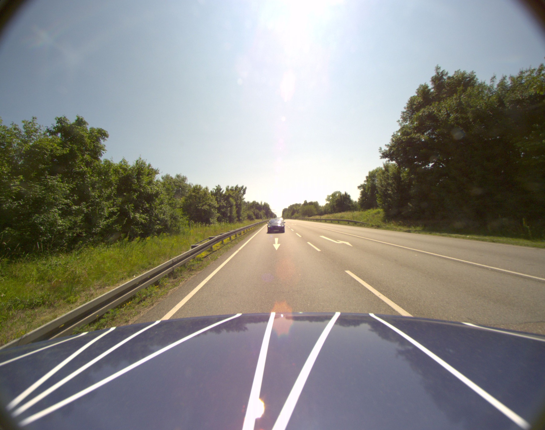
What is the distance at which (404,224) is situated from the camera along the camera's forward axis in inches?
755

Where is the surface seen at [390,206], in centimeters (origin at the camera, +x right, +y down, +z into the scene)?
(1381, -127, 2267)

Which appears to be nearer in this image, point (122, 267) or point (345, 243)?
point (122, 267)

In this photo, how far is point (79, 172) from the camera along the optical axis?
759 centimetres

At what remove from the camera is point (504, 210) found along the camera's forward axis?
11547 mm

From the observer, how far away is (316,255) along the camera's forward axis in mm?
7953

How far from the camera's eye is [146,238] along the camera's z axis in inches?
396

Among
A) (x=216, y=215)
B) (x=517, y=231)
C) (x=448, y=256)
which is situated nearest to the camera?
(x=448, y=256)

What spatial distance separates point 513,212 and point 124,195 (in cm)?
2149

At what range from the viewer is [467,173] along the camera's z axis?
42.5 ft

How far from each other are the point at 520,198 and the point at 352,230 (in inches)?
393

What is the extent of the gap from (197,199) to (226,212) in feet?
18.9

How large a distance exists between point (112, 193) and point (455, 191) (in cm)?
2127

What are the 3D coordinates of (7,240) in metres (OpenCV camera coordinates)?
(-6.55, 0.56, 4.72)

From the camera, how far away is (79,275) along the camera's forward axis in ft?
15.5

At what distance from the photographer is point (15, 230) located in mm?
5144

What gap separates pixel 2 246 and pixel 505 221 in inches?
812

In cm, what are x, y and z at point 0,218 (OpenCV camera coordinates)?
(-709, 4, 498)

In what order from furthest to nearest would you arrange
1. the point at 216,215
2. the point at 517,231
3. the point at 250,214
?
1. the point at 250,214
2. the point at 216,215
3. the point at 517,231

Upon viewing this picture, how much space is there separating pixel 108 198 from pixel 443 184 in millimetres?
21681

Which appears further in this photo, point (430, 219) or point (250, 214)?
point (250, 214)

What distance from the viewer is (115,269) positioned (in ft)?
21.2

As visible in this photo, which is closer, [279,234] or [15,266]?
[15,266]
